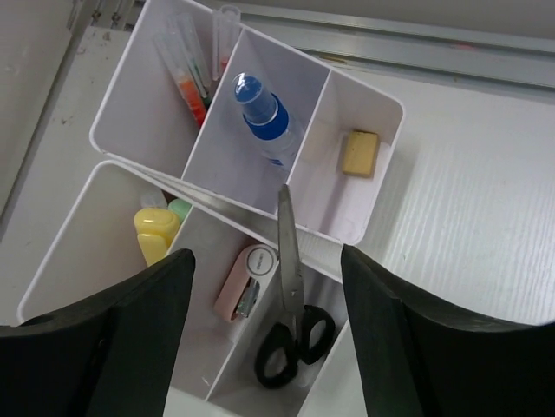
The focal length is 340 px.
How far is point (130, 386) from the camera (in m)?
0.088
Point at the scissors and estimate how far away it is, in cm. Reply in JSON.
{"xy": [288, 336], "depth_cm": 21.5}
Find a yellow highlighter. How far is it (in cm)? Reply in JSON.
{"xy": [157, 225], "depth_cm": 17.6}
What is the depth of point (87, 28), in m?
0.373
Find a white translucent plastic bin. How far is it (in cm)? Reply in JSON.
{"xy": [145, 128], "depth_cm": 20.5}
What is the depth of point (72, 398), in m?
0.065
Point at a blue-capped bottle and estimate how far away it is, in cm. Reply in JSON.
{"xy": [274, 126], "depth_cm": 18.6}
